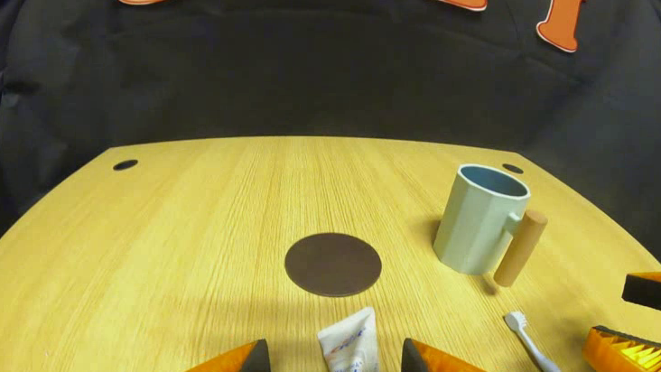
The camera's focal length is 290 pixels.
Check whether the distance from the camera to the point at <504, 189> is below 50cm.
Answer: Yes.
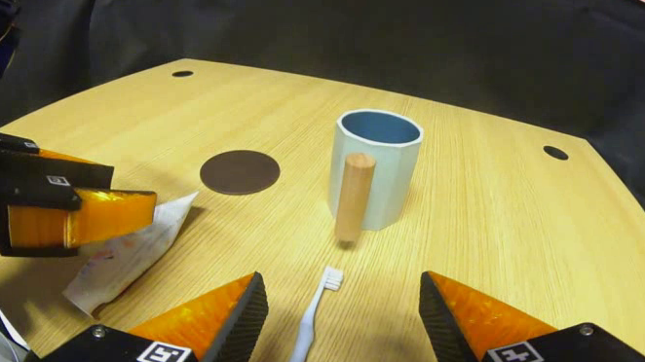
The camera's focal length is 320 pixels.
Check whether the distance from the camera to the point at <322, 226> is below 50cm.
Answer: Yes.
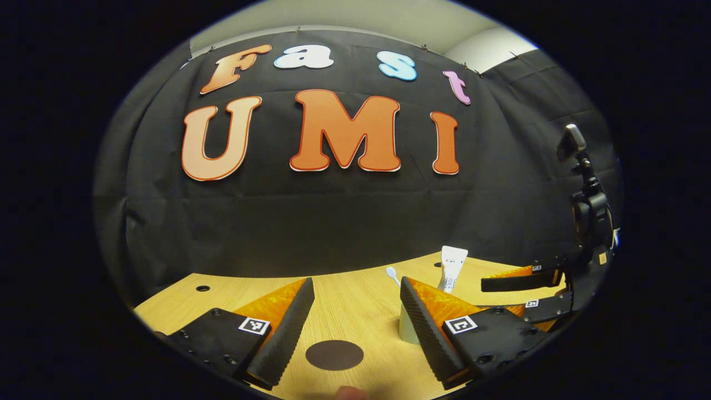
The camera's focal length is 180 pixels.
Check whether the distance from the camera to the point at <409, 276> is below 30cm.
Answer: No.
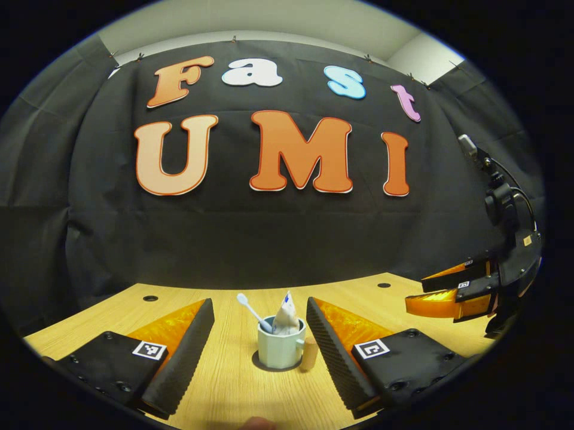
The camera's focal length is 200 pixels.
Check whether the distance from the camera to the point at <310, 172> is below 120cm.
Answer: Yes.
